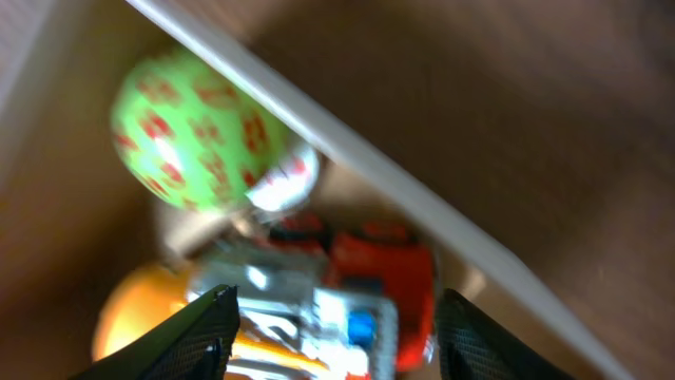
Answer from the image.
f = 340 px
[INFO] sensor-to-spot at <479, 69> distance: 17.0 cm
[INFO] the spot at <88, 41> depth: 11.2 cm
[INFO] est. distance the spot at <75, 34> to the spot at <88, 41>: 0.5 cm
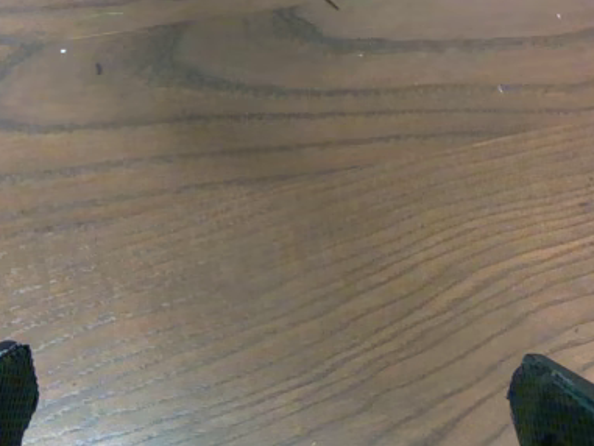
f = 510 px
[INFO] sensor-to-spot at <3, 332> distance: 23.4 cm
[INFO] the spot at <49, 220> depth: 24.4 cm
[INFO] est. distance the spot at <289, 2> to the spot at <473, 184>: 14.9 cm
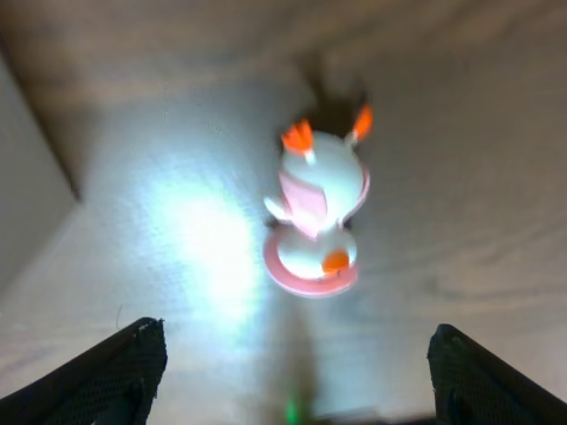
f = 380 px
[INFO] sensor-to-spot at <274, 364> distance: 36.0 cm
[INFO] the spot at <195, 278> depth: 30.5 cm
[INFO] est. distance the spot at <409, 296> to the spot at <195, 278>: 18.2 cm
